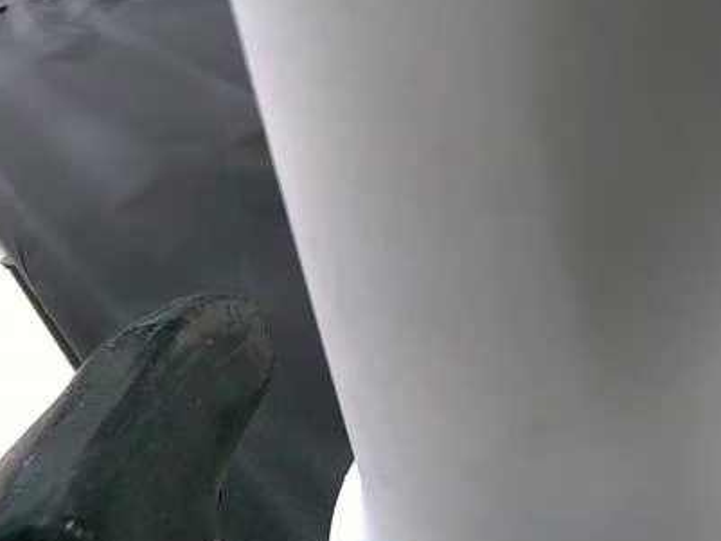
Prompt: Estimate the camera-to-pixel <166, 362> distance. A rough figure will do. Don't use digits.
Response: Seven centimetres.

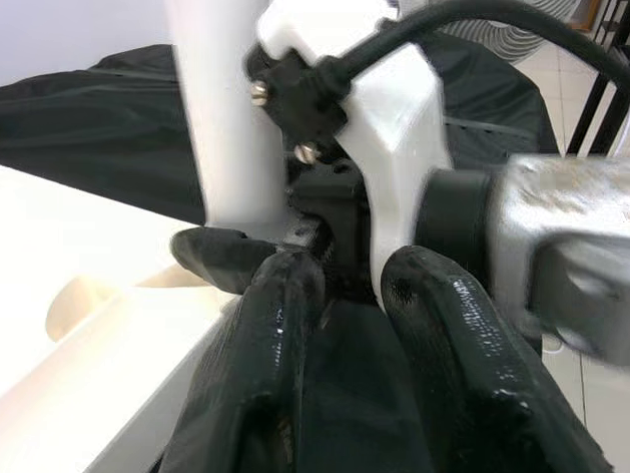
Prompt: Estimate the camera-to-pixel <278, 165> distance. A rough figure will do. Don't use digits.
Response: Sixteen centimetres.

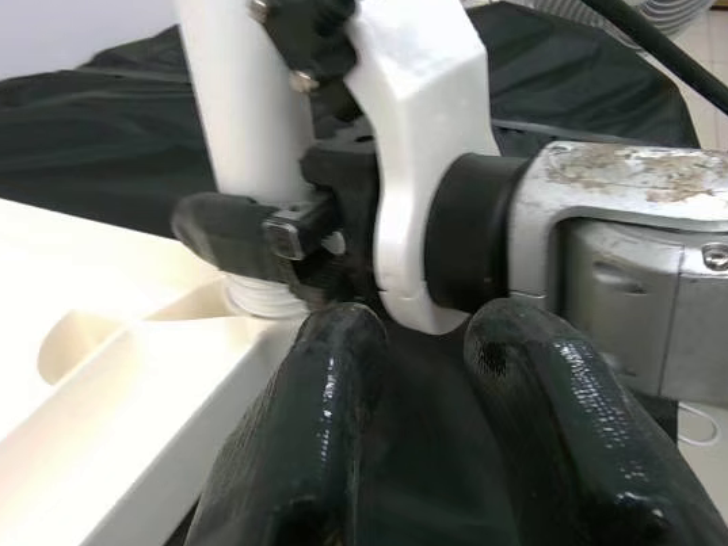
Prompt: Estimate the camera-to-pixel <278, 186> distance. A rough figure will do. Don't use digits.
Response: Seventeen centimetres.

